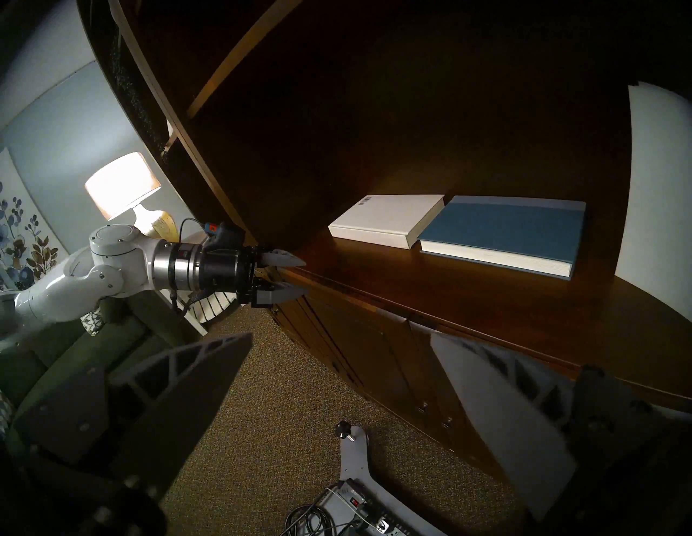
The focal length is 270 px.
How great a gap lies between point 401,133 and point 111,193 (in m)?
1.820

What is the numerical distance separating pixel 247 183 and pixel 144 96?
21.31 inches

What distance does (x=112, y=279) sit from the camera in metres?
0.326

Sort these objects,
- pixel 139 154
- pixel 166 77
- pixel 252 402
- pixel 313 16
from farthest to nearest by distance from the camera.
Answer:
pixel 139 154
pixel 252 402
pixel 166 77
pixel 313 16

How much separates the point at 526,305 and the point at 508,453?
315 mm

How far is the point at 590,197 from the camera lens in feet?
1.149

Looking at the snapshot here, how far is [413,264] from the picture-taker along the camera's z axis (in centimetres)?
46.4

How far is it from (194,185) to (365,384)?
1006 mm

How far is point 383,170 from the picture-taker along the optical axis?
626mm

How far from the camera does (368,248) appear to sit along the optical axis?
56.7 cm

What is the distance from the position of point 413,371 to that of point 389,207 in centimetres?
35.8

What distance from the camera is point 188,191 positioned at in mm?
1008

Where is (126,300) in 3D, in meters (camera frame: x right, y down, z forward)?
(-1.408, 0.226, 1.553)

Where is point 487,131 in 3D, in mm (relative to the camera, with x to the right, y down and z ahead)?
(247, -227, 409)

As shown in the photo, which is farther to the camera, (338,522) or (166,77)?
(338,522)

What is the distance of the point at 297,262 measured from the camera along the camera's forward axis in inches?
18.82

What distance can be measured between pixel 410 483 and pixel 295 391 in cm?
68.3

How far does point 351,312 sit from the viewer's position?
20.19 inches

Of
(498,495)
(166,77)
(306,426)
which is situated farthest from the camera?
(306,426)

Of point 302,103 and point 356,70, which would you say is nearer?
point 356,70

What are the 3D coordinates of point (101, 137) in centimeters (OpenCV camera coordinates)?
(-208.5, -111.7, 185.7)

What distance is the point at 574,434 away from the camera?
0.151 feet
